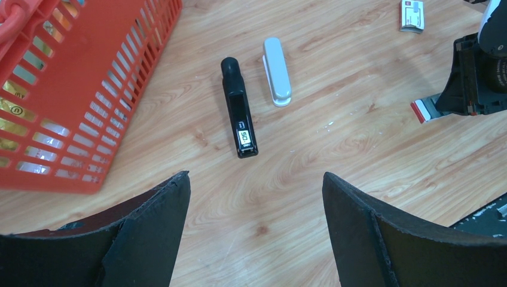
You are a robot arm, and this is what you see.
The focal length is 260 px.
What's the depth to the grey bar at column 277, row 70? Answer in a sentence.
The grey bar at column 277, row 70 lies at roughly 40.1 cm from the camera.
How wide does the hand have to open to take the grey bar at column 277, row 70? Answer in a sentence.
The width across the grey bar at column 277, row 70 works out to 3.4 cm.
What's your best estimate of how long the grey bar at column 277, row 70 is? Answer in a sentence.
Based on the photo, the length of the grey bar at column 277, row 70 is estimated at 11.1 cm.
